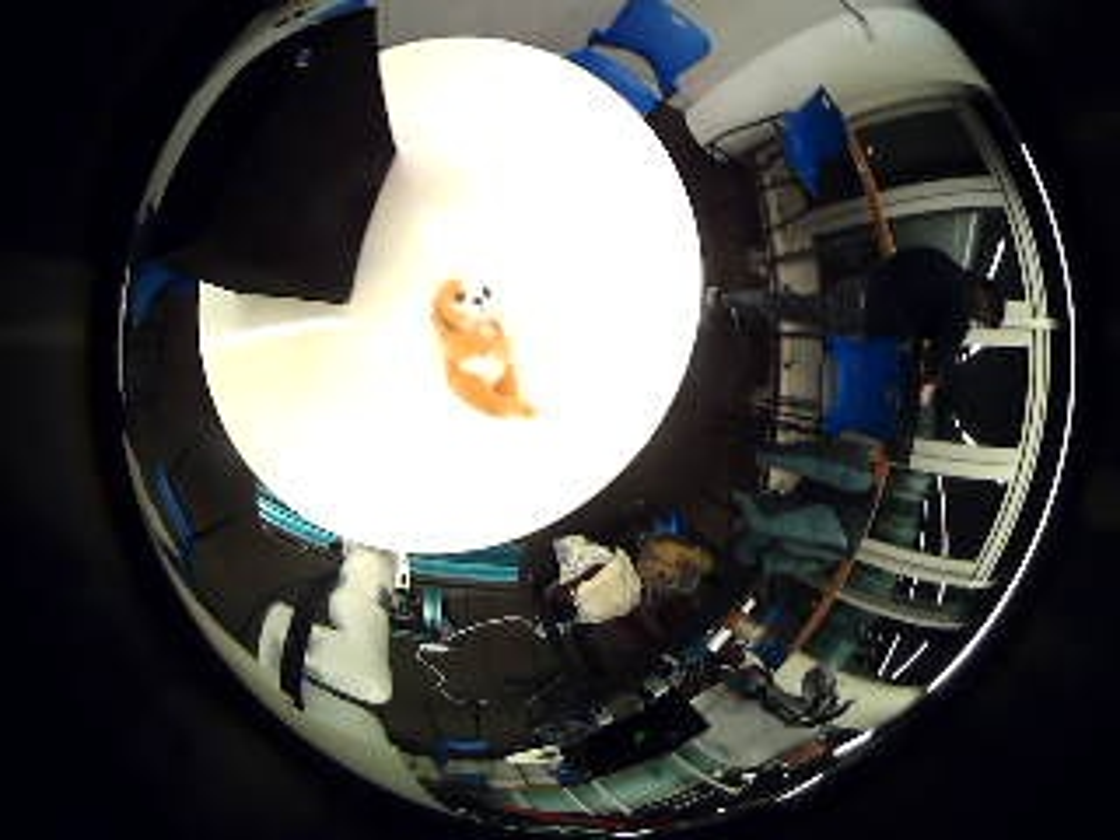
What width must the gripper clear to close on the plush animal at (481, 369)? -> 8.7 cm.
